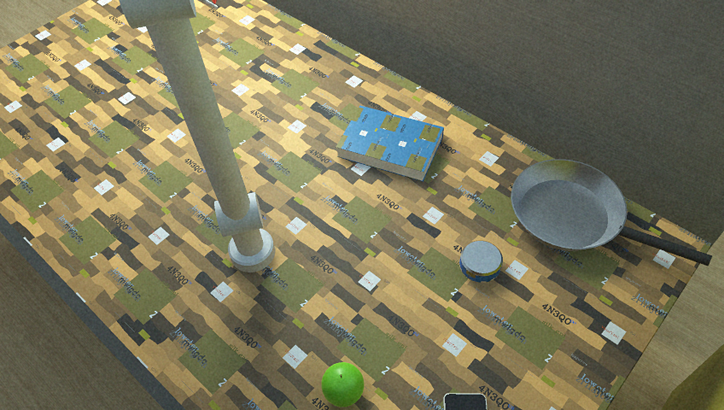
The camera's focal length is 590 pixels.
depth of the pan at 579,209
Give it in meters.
1.30 m
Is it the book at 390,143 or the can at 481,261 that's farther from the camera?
the book
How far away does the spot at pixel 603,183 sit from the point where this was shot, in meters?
1.31 m
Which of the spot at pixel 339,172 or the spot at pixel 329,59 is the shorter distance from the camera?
the spot at pixel 339,172
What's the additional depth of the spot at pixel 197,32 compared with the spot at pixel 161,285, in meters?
0.51 m
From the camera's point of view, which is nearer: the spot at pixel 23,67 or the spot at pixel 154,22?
the spot at pixel 154,22
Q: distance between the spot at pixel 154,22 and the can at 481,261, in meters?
0.76 m
